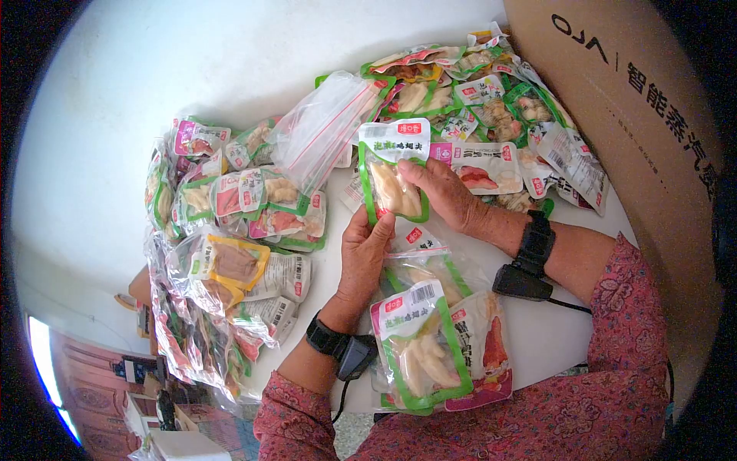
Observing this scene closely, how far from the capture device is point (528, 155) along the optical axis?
26.8 centimetres

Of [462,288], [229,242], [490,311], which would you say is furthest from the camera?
[229,242]

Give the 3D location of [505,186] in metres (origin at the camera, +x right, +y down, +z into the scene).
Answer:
(0.177, -0.059, 0.274)

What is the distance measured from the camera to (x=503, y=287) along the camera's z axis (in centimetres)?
23.5

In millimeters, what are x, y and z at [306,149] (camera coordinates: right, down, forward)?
(-107, -132, 361)

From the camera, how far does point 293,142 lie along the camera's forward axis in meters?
0.368

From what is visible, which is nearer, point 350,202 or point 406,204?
point 406,204

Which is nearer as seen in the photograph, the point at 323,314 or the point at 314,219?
the point at 323,314

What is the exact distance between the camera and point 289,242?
38.2cm

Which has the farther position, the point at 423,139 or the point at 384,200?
the point at 384,200

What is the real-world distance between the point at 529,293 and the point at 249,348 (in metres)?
0.464

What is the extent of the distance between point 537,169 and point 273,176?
1.365ft

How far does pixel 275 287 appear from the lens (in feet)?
1.091

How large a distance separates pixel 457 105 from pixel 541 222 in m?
0.215

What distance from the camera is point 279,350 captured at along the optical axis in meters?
0.354

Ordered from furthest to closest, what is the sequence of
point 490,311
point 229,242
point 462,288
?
1. point 229,242
2. point 462,288
3. point 490,311

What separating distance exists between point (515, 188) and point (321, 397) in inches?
15.12

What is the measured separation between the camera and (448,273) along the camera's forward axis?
27.3cm

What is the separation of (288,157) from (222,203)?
14.1 centimetres

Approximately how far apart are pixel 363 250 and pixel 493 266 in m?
0.164

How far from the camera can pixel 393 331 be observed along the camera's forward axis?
0.797ft

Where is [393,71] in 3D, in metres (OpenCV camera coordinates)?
(0.040, -0.288, 0.355)

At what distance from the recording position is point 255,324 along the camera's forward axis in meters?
0.333
